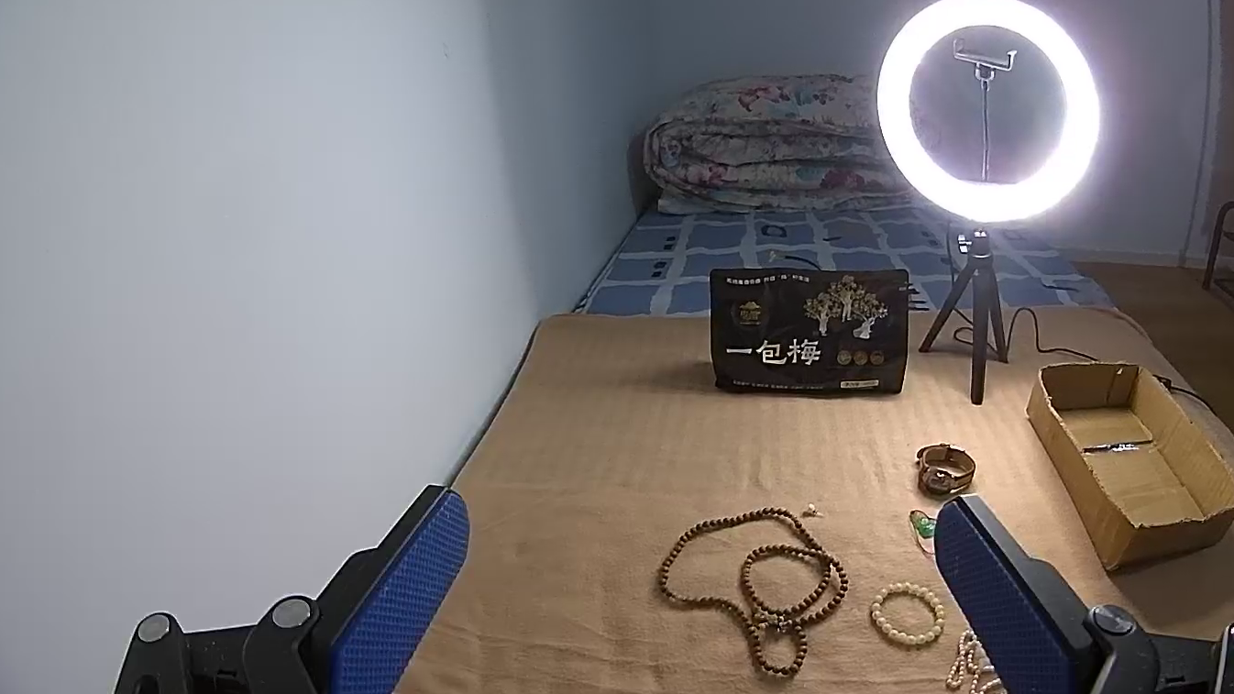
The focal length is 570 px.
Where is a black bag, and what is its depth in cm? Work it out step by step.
Position in the image: (809, 332)
Edges: (711, 330), (909, 332)
Size in pixels = sqrt((909 - 711)**2 + (332 - 330)**2) = 198 px
Physical size ~ 23.7 cm
Distance = focal length * physical size / size in pixels = 570 * 23.7 / 198 = 68.2 cm
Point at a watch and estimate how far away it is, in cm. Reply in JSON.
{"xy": [944, 467], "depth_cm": 53.4}
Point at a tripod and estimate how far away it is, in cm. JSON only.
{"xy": [980, 294], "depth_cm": 62.4}
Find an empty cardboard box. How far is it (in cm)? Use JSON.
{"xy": [1130, 463], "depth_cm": 47.6}
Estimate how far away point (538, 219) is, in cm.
83.9
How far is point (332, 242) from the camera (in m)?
0.41
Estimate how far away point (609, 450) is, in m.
0.60
